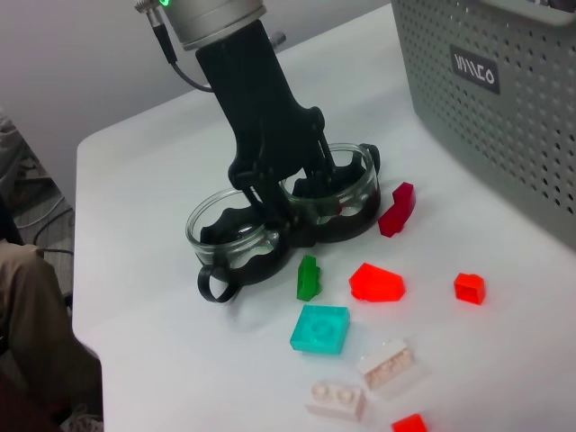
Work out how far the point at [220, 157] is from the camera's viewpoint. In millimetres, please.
roughly 606 mm

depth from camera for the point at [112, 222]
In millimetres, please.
roughly 570 mm

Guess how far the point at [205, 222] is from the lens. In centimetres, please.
roughly 46.3 cm

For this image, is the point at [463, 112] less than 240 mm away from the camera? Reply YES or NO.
NO

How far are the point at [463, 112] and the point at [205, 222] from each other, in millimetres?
roughly 224 mm

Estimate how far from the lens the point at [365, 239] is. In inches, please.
roughly 16.9 in

